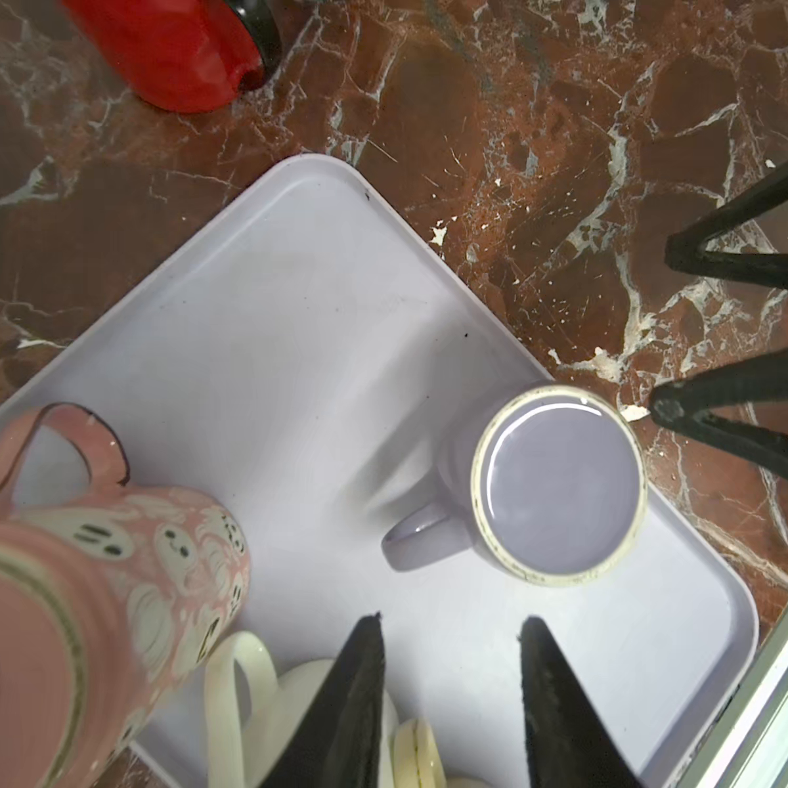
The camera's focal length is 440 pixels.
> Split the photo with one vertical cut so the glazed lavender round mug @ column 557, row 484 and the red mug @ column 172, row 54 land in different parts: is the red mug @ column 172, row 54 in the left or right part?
left
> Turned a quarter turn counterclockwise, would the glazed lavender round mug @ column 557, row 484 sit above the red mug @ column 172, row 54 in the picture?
yes
